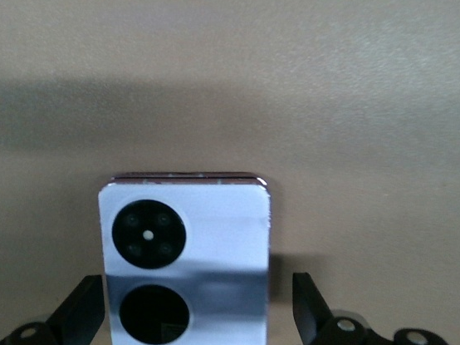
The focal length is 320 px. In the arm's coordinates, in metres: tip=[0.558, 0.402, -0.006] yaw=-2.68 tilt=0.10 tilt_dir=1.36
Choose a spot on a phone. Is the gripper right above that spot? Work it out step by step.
Phone: pixel (186, 265)
Going straight down, the gripper lands at: (198, 279)
Error right in the picture ≈ -0.001 m
Error up in the picture ≈ 0.023 m
Picture right, in the arm's axes = (cos(yaw), sin(yaw)) = (cos(-2.68), sin(-2.68)) = (-0.895, -0.445)
Picture up, in the arm's axes = (-sin(yaw), cos(yaw)) = (0.445, -0.895)
Move = error right × picture right + error up × picture up = -0.001 × (-0.895, -0.445) + 0.023 × (0.445, -0.895) = (0.011, -0.020) m
Target = tip + move = (0.558, 0.402) + (0.011, -0.020) = (0.569, 0.382) m
Length of the move = √(0.011² + (-0.020)²) = 0.023 m
Lined up (within 0.02 m)? 0.023 ≥ 0.02, so no
